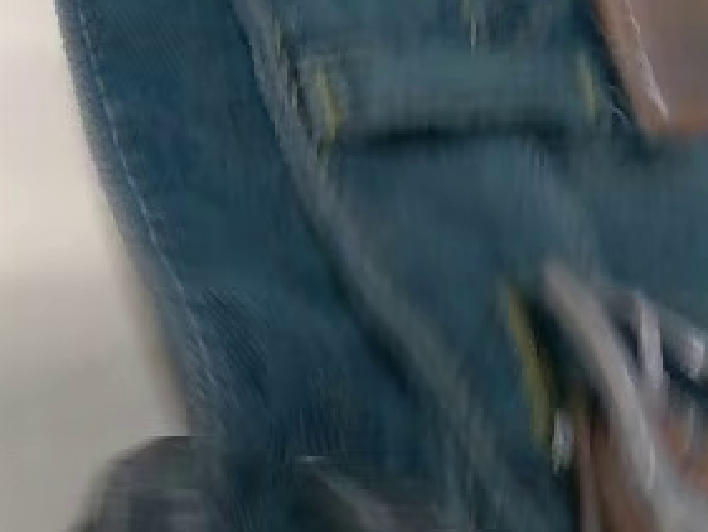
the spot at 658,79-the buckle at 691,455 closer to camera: buckle at 691,455
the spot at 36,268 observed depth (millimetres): 123
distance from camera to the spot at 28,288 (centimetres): 12.1
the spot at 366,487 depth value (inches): 3.4
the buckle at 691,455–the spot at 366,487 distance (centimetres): 4.5
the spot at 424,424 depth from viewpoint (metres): 0.115
